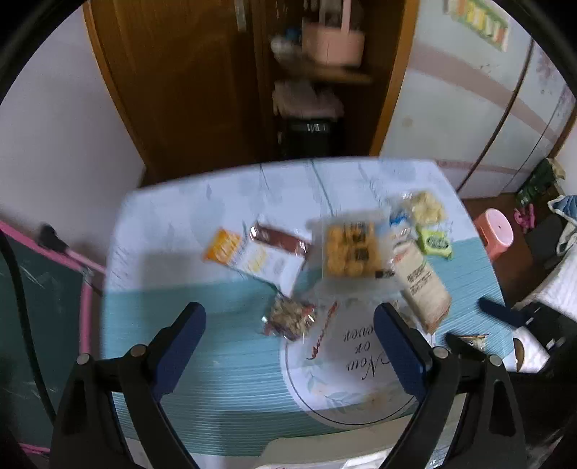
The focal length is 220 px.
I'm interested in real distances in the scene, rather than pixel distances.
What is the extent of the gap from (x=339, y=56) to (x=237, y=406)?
0.92 metres

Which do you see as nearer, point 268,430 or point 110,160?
point 268,430

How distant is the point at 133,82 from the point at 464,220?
150.6 cm

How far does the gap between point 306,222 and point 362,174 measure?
14.9 centimetres

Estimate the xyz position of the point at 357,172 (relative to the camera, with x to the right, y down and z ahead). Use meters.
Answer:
(0.123, -0.125, 0.362)

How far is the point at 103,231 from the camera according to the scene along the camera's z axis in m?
0.82

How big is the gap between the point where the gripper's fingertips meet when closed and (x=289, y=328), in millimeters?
109

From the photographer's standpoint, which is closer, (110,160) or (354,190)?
(354,190)

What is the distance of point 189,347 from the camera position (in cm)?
8.5

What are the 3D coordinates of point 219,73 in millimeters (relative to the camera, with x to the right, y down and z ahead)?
(-358, -904, 873)

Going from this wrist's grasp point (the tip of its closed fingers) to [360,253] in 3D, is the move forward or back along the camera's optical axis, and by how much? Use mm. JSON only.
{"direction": "forward", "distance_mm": 106}

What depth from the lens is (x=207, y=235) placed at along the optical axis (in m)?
0.30

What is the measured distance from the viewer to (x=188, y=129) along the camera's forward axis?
1143 millimetres

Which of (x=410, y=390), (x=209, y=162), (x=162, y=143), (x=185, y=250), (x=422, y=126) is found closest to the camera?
(x=410, y=390)

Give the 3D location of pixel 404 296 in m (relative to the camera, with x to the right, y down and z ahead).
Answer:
(0.153, 0.067, 0.253)

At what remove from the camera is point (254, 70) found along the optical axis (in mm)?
906

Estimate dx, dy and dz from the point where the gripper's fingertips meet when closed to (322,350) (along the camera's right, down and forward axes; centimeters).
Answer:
(4.1, 8.6, 10.0)

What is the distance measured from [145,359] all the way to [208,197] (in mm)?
308

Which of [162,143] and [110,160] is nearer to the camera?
[110,160]

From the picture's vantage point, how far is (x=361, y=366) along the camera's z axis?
21.9cm

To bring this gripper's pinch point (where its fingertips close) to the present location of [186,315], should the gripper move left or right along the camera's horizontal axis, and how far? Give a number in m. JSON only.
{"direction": "left", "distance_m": 0.046}

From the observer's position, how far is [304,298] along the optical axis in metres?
0.25

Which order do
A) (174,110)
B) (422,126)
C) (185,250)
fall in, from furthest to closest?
(174,110), (422,126), (185,250)

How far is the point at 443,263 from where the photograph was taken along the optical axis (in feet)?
0.91

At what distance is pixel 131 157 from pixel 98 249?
650 mm

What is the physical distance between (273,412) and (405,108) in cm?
88.5

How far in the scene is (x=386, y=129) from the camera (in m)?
0.65
